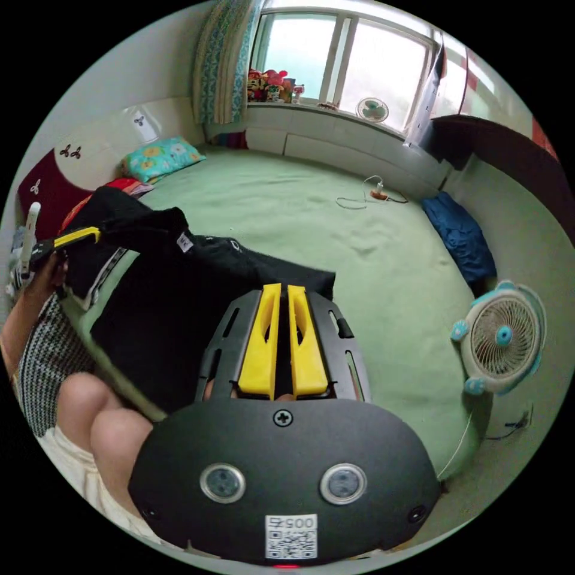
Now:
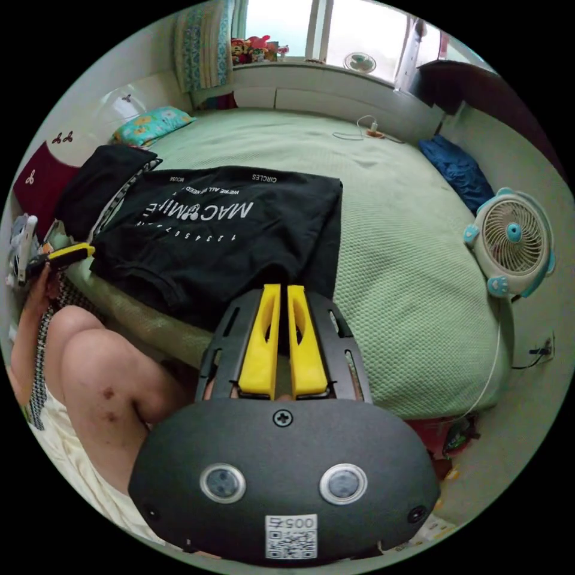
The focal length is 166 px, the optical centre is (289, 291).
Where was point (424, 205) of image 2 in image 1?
[417, 302]
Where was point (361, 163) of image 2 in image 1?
[359, 250]
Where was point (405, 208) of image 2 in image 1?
[395, 315]
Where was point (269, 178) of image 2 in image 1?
hidden
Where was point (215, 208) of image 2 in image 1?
moved
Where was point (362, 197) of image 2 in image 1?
[352, 312]
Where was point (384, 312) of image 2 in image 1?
hidden
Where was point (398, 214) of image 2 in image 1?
[386, 327]
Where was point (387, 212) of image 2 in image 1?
[374, 329]
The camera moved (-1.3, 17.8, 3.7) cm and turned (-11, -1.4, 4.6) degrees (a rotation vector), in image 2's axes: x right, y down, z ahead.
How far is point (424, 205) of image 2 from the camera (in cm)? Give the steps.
Match in image 1: (417, 302)
Lens distortion: too large to triangulate
Estimated depth ≈ 35.9 cm
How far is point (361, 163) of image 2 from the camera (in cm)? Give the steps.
Match in image 1: (359, 250)
Lens distortion: too large to triangulate
Estimated depth ≈ 42.3 cm
